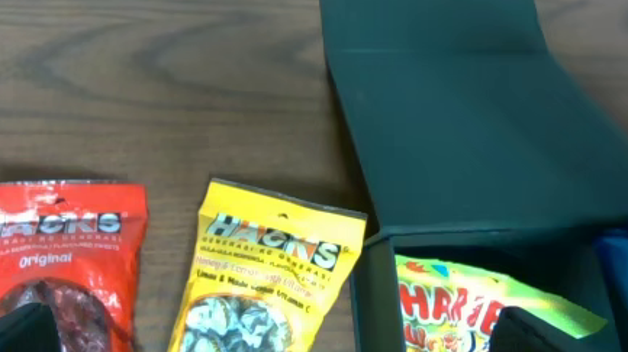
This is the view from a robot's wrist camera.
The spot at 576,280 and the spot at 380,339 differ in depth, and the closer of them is the spot at 380,339.
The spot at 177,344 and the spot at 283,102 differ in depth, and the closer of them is the spot at 177,344.
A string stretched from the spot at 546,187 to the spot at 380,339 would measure 142 millimeters.
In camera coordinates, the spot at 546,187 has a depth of 311 millimeters.
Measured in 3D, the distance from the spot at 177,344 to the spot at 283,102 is 193 millimeters.
